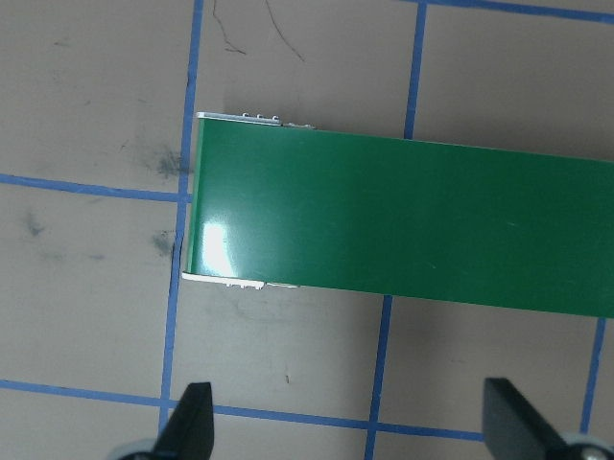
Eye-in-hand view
1. Please identify which of the spot at pixel [409, 326] and the spot at pixel [481, 198] is nearest the camera.
the spot at pixel [481, 198]
2. Distance of the spot at pixel [229, 419] from the lens?
approx. 51.2 centimetres
3. nearer the camera? the spot at pixel [460, 170] or the spot at pixel [104, 446]
the spot at pixel [460, 170]
4. Depth estimate for the spot at pixel [555, 149], please.
approx. 48.7 centimetres
5. How far is it from the spot at pixel [409, 326] over to the spot at pixel [104, 446]?
approx. 38.1 centimetres
6. Give the depth of the spot at pixel [151, 356] relative to the camera.
approx. 50.9 centimetres
